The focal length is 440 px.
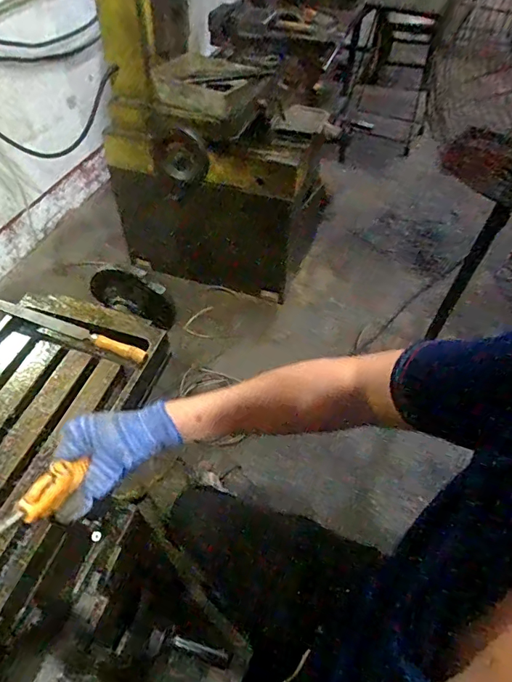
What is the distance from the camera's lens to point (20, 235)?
1.923 metres

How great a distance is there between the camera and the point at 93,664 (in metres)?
0.528

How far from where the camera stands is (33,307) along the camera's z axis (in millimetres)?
635

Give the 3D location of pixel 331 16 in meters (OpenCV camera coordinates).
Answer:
(0.181, -0.788, 1.096)

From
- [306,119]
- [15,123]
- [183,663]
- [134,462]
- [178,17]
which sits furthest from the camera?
[15,123]

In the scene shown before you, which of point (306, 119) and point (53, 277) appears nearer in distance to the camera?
point (306, 119)

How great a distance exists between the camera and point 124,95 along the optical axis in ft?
4.833

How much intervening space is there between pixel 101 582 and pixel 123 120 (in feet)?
4.874

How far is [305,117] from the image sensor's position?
1.472 m

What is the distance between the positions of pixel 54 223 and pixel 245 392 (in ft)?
6.696

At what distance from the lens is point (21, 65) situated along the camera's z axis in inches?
65.48

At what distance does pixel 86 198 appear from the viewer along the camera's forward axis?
2285 millimetres

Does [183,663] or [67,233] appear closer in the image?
[183,663]

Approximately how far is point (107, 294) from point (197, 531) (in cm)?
40.3

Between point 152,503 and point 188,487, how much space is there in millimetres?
59

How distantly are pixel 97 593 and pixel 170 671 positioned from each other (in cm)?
13.5

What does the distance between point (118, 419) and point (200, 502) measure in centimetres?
31.8

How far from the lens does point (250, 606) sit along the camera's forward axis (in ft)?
2.012

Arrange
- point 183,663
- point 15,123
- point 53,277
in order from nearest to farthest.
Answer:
point 183,663, point 15,123, point 53,277

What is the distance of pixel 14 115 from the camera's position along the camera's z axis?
1.713 meters

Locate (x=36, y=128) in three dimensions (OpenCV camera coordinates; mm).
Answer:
(-935, -900, 1829)

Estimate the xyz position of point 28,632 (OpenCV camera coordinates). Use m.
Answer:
(-0.277, 0.357, 0.514)

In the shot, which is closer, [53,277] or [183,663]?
[183,663]
